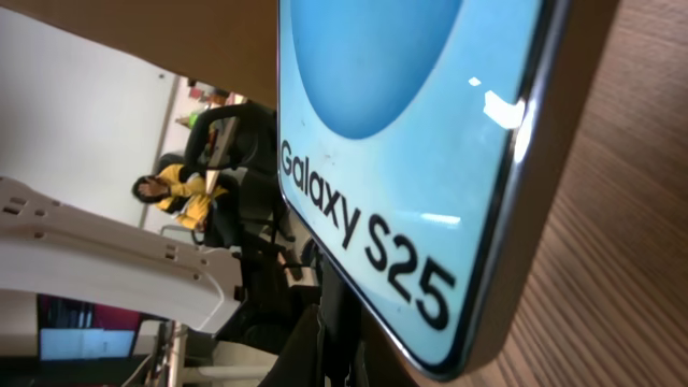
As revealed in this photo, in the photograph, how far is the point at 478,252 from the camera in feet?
0.125

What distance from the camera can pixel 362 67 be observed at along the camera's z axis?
0.054m

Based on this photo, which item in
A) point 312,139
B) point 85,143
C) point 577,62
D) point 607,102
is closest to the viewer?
point 577,62

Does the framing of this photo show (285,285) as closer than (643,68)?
No

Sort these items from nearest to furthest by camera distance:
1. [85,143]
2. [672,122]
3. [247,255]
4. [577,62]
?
[577,62] < [672,122] < [247,255] < [85,143]

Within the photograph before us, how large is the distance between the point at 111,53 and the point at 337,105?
2.227 m

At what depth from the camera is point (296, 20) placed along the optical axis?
0.073 m

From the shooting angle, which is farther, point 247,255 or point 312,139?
point 247,255

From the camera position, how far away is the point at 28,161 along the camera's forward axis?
1.937 m

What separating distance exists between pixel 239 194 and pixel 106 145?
0.811 metres

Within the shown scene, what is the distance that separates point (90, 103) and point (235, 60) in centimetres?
168.9

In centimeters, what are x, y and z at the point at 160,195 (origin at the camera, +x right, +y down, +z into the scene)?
(-111.9, 1.5, 216.1)

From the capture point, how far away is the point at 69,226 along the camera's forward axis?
25.0 cm

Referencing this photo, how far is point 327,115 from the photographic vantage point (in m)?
0.065

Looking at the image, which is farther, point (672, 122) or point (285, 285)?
point (285, 285)

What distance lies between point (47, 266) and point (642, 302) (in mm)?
372

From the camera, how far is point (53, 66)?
1755 mm

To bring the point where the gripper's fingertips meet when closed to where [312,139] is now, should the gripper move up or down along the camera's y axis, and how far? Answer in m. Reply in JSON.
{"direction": "up", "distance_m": 0.046}

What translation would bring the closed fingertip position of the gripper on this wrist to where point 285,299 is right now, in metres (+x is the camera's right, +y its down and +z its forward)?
(-0.056, 0.074, 0.262)

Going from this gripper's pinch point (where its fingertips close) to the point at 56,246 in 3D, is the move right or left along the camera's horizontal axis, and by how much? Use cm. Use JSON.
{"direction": "left", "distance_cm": 19.4}

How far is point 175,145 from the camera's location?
7.082ft

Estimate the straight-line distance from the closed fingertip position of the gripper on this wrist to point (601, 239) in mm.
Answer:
203

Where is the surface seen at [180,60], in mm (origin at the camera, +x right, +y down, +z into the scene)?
(-305, -251, 659)

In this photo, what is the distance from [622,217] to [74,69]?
2.306 metres

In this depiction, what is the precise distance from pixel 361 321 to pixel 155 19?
70.6 cm

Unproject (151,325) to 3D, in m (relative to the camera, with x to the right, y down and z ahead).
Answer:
(-0.808, 0.565, 1.474)

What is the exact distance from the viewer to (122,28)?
604 millimetres
